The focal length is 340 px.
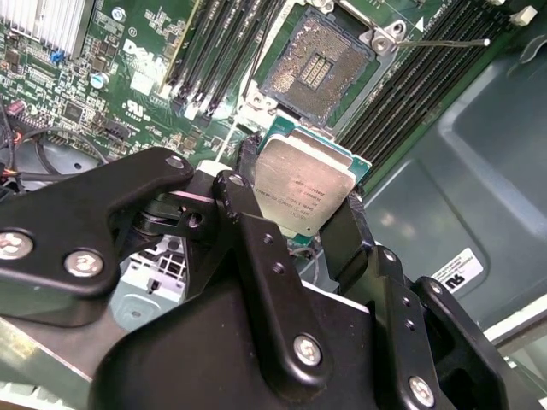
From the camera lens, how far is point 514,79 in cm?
19.6

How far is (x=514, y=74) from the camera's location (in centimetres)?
19.7

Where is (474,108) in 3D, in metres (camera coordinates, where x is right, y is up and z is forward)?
(0.130, 0.060, 0.214)

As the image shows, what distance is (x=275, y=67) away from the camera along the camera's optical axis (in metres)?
0.216

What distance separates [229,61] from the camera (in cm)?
21.5

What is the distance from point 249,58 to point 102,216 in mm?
171

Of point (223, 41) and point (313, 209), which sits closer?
point (313, 209)

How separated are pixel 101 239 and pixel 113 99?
0.651ft

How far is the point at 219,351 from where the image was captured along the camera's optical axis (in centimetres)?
6.2

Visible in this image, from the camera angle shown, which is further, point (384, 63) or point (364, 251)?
point (384, 63)

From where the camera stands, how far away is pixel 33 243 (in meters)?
0.060

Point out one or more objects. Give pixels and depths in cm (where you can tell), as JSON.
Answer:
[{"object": "cpu", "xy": [304, 182], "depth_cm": 14.6}, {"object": "thin wire lever", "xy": [445, 43]}]

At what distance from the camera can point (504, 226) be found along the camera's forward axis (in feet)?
0.513

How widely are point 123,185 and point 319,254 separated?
0.761ft

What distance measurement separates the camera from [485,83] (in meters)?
0.215

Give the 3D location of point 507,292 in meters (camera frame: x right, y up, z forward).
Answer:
(0.098, -0.038, 0.139)

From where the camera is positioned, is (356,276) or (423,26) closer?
(356,276)

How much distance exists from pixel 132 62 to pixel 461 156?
216 millimetres
